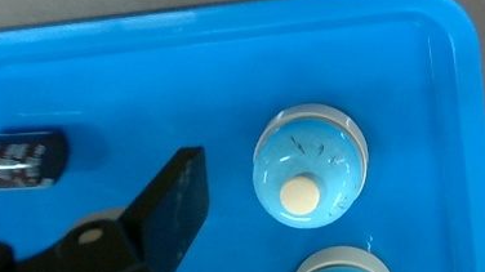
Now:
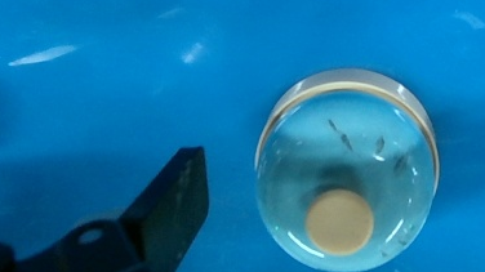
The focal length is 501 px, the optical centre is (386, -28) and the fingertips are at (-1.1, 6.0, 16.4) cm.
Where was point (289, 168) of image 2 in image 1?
[271, 166]
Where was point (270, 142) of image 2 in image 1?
[260, 152]
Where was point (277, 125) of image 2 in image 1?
[265, 141]
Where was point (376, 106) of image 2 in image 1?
[319, 126]
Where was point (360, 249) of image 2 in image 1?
[315, 212]
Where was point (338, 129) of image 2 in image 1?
[296, 141]
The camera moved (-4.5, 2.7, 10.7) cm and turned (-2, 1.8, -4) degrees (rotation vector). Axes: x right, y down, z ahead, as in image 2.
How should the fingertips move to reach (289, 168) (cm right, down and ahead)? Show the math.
Same point in image 1: (271, 166)
Lens distortion: small
Without the rotation = (271, 166) rotated by (2, -1.8, 4) degrees = (243, 139)
Shift in x = 243 − 289 = -46 px
Pixels from centre = 243 − 386 = -143 px
Depth = (focal length × move right − pixels from centre × move ahead) ÷ shift = (501 × (-4.5) − (-143) × 10.7) ÷ (-46) = (-2254.5 − (-1530.1)) ÷ (-46) = -724.4 ÷ (-46) = 15.7 cm
Right of the camera = (x − centre x) × depth ÷ focal length = (289 − 386) × 15.7 ÷ 501 = -3.0 cm
Down from the camera = (y − centre y) × depth ÷ focal length = (168 − (-28)) × 15.7 ÷ 501 = 6.1 cm
From the fingertips = (right, down, depth) − fingertips = (-3.0, 6.1, 15.7) − (-1.1, 6.0, 16.4) = (-1.9, 0.1, -0.7) cm
Between the fingers? yes
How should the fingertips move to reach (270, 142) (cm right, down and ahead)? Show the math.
Same point in image 1: (260, 152)
Lens distortion: small
Without the rotation = (260, 152) rotated by (2, -1.8, 4) degrees = (233, 124)
Shift in x = 233 − 270 = -37 px
Pixels from centre = 233 − 386 = -153 px
Depth = (focal length × move right − pixels from centre × move ahead) ÷ shift = (501 × (-4.5) − (-153) × 10.7) ÷ (-37) = (-2254.5 − (-1637.1)) ÷ (-37) = -617.4 ÷ (-37) = 16.7 cm
Right of the camera = (x − centre x) × depth ÷ focal length = (270 − 386) × 16.7 ÷ 501 = -3.9 cm
Down from the camera = (y − centre y) × depth ÷ focal length = (142 − (-28)) × 16.7 ÷ 501 = 5.7 cm
From the fingertips = (right, down, depth) − fingertips = (-3.9, 5.7, 16.7) − (-1.1, 6.0, 16.4) = (-2.8, -0.3, 0.3) cm
Between the fingers? maybe
